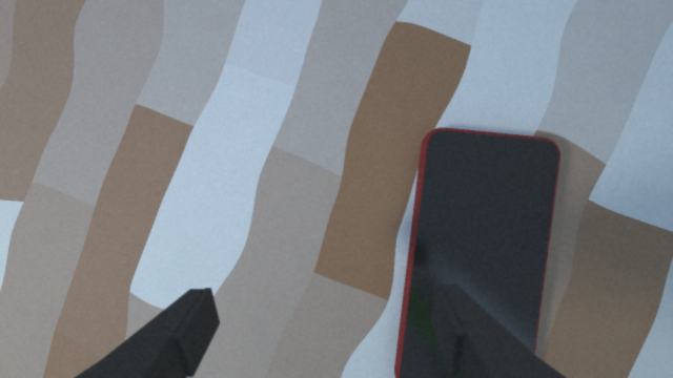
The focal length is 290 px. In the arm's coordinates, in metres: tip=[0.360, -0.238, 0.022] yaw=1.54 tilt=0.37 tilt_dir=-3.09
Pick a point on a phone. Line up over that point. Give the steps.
Phone: at (477, 236)
Where the gripper would land: (335, 258)
Gap right in the image ≈ 0.075 m
Gap up in the image ≈ 0.012 m
Image right, in the arm's axes = (cos(yaw), sin(yaw)) = (cos(1.54), sin(1.54)) = (0.031, 1.000)
Image up, in the arm's axes = (-sin(yaw), cos(yaw)) = (-1.000, 0.031)
Move = gap right · image right + gap up · image up = 0.075 · (0.031, 1.000) + 0.012 · (-1.000, 0.031) = (-0.010, 0.075) m
Target = tip + move = (0.360, -0.238) + (-0.010, 0.075) = (0.350, -0.163) m
Distance to move = √((-0.010)² + 0.075²) = 0.076 m
Lined up already (within 0.02 m)? 0.076 ≥ 0.02, so no
